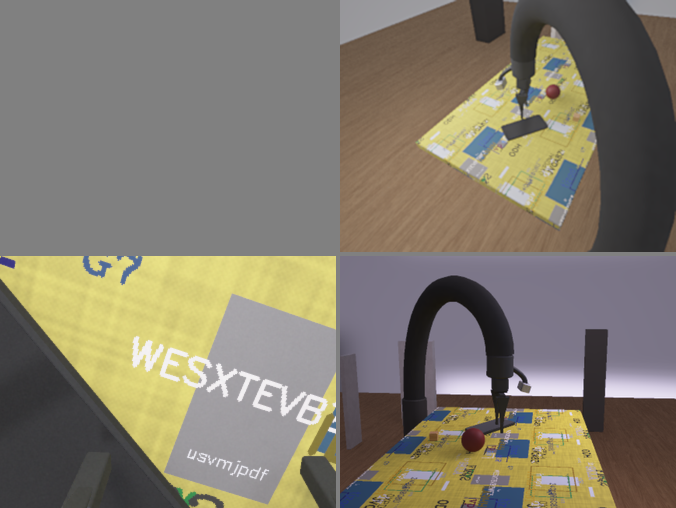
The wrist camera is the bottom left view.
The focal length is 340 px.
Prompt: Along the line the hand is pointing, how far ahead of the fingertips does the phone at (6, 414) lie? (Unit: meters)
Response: Approx. 0.010 m.

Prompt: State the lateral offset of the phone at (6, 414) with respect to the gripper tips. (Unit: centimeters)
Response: 7.0 cm left.

